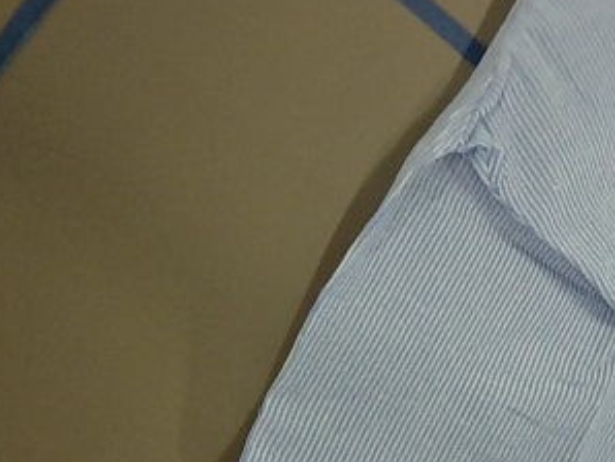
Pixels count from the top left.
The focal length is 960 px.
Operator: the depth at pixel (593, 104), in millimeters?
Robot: Roughly 400 mm.
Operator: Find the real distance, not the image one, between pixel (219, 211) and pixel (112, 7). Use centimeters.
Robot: 7.6 cm
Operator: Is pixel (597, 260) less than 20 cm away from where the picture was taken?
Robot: No.
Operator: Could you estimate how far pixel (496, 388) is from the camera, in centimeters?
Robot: About 37.3 cm.
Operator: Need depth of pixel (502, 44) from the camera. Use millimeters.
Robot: Depth: 382 mm.
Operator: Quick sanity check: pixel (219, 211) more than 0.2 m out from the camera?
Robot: Yes.
